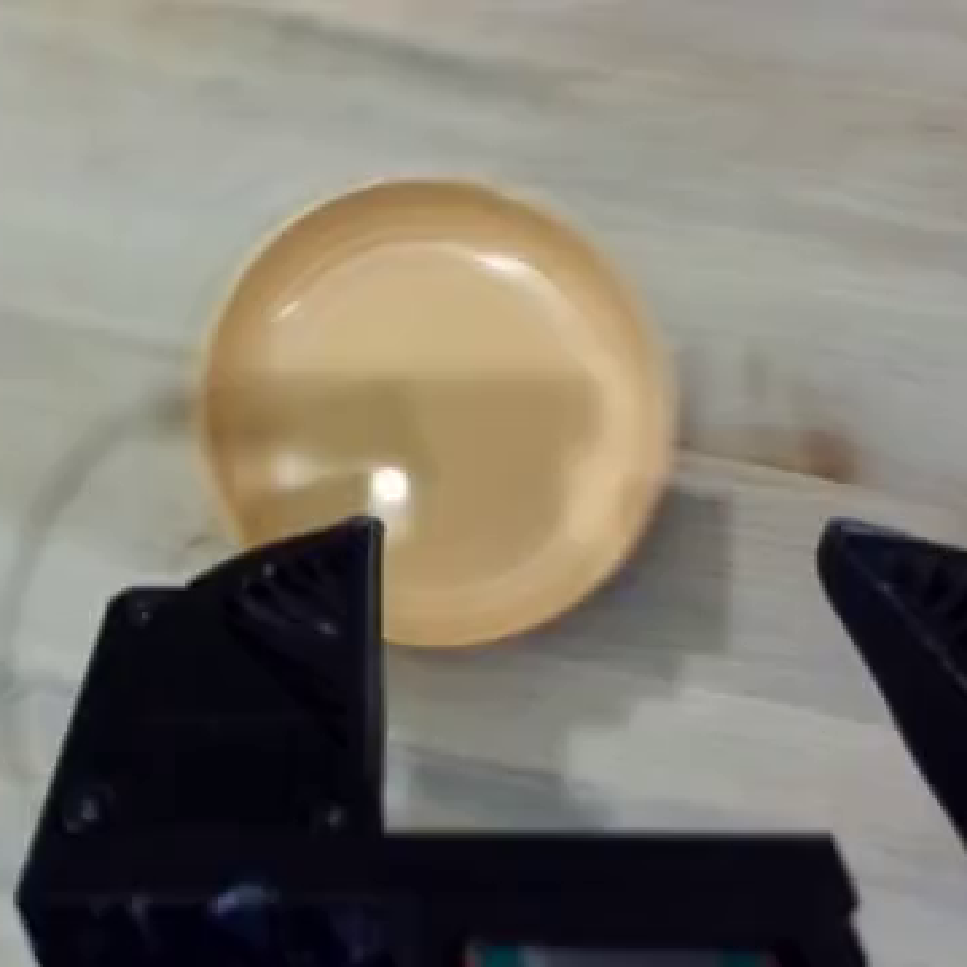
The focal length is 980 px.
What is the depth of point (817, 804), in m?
0.392
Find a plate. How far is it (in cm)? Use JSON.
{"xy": [439, 390], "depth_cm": 38.8}
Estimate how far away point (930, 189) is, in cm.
39.4
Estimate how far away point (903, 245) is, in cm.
39.4
